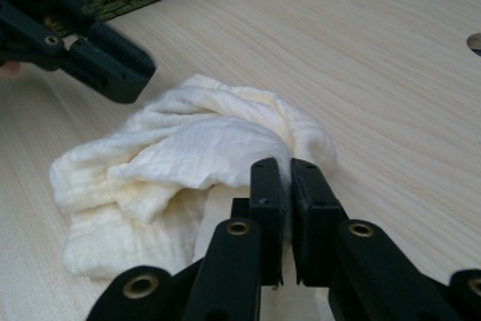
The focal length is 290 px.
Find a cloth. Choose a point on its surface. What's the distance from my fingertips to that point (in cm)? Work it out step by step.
Where the fingertips would meet: at (276, 177), depth ≈ 11.2 cm
Cloth: at (148, 183), depth ≈ 14.4 cm
Forward = object depth - fingertip depth = 14.4 - 11.2 = 3.2 cm
Right of the fingertips ≈ -6.0 cm
Down from the fingertips ≈ 0.5 cm
Total distance = sqrt(forward^2 + right^2 + down^2) = sqrt(3.2^2 + (-6.0)^2 + 0.5^2) = 6.8 cm
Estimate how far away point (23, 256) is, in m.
0.160
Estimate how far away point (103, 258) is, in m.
0.135
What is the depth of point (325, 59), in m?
0.262
